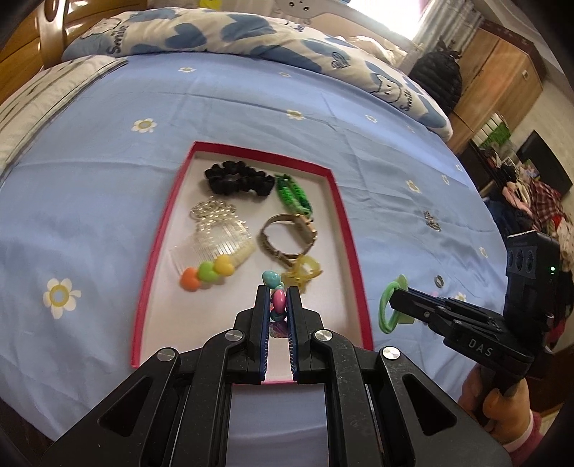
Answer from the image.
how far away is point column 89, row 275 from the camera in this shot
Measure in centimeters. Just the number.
16.1
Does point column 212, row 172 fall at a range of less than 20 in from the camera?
Yep.
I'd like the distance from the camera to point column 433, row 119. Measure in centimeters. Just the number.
86.2
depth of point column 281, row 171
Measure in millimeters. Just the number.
328
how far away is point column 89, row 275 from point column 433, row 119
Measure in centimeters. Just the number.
143.3
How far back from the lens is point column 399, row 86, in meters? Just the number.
0.760
